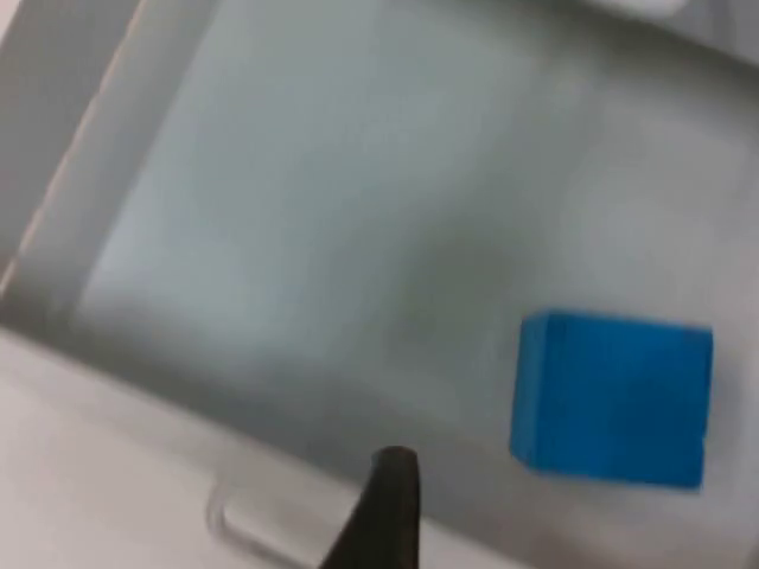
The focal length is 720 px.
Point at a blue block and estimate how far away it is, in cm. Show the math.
Position in the image: (613, 398)
Edge pixels: (603, 480), (620, 317)
Size in the image = √((620 − 603)² + (480 − 317)²) = 164 px
True size ≈ 5.0 cm
Distance from the camera = focal length × true size ÷ size in the image = 720 × 5.0 ÷ 164 = 22.0 cm
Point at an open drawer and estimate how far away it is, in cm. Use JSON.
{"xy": [295, 212], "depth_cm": 28.2}
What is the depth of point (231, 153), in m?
0.287
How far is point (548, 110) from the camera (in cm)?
28.8
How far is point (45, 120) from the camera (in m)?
0.293
